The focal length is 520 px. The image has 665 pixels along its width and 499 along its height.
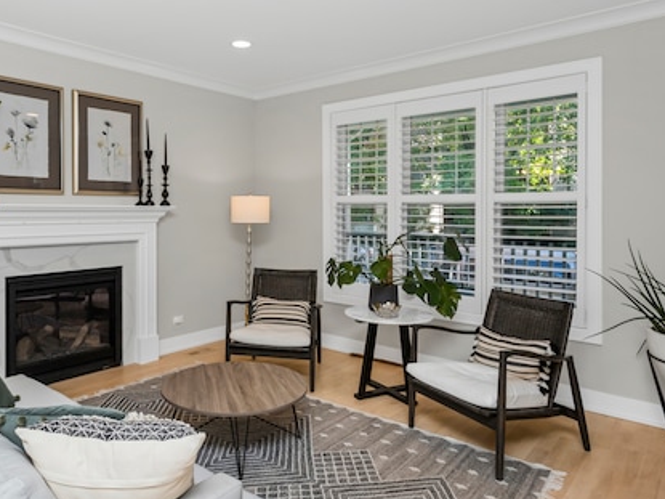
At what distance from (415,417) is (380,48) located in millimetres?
2741

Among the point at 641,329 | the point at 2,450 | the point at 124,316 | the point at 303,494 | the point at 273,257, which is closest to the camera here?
the point at 2,450

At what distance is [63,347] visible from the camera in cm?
399

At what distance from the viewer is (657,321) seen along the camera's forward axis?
3.19m

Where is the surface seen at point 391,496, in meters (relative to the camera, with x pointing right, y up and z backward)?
(0.27, -1.15, -2.51)

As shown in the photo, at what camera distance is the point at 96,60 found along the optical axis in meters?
3.98

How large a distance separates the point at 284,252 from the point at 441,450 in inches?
108

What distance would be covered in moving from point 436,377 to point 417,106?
2.33 m

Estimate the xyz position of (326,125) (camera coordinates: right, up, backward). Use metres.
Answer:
(-0.07, 1.17, -4.91)

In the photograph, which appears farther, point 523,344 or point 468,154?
point 468,154

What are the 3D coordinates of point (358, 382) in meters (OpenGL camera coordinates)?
(0.19, -1.04, -4.17)

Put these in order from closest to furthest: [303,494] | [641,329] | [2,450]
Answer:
[2,450] → [303,494] → [641,329]

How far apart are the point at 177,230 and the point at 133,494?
3745 millimetres

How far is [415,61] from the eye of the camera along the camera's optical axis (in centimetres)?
433

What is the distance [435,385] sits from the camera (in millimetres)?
3057

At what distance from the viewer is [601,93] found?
141 inches

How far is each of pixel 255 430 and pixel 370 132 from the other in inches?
109

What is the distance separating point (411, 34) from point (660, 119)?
1678 mm

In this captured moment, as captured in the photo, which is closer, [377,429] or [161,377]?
[377,429]

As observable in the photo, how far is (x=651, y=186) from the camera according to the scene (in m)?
3.48

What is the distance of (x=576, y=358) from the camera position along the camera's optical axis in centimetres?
381

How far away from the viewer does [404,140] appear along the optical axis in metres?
4.52

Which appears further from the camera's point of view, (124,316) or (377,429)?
(124,316)
